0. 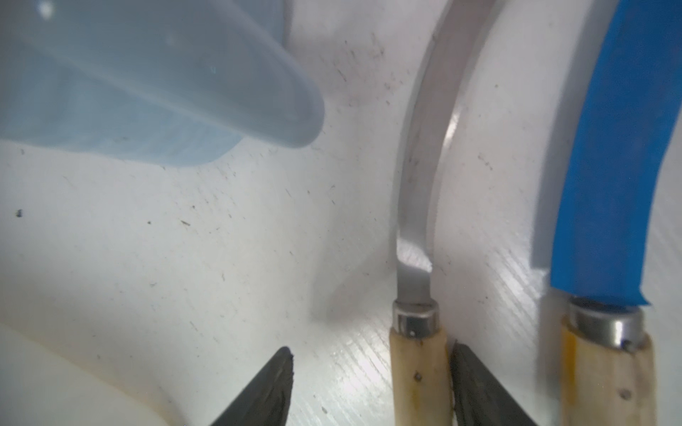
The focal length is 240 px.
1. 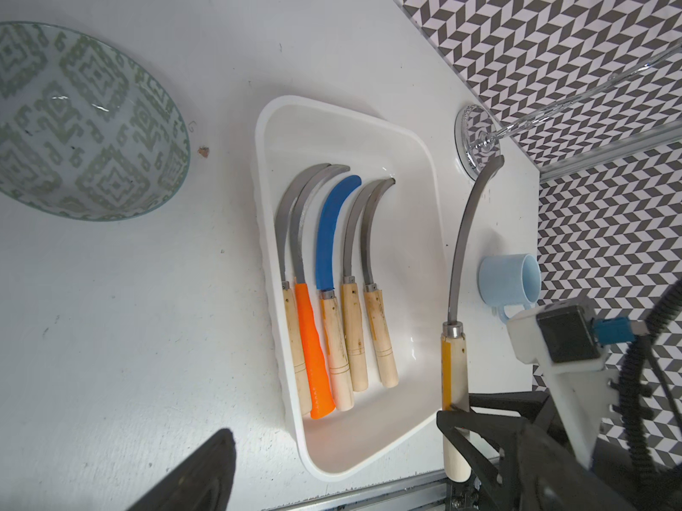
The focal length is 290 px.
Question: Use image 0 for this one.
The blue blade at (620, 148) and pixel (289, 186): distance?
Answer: The blue blade at (620, 148) and pixel (289, 186) are 3.9 inches apart.

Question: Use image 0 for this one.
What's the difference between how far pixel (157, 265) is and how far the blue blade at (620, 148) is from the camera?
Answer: Seen from the camera, pixel (157, 265) lies further off than the blue blade at (620, 148) by about 2.2 inches.

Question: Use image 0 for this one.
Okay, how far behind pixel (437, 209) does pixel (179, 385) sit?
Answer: The front-to-back separation from pixel (437, 209) back to pixel (179, 385) is 1.6 inches.

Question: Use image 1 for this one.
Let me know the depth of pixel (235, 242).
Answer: As far as I can tell, pixel (235, 242) is 12.4 inches from the camera.

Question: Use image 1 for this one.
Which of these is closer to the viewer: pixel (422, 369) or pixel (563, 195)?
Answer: Of the two, pixel (422, 369) and pixel (563, 195), the one nearest the camera is pixel (422, 369).

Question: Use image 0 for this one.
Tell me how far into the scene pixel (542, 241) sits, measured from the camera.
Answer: Pixel (542, 241) has a depth from the camera of 3.0 inches.

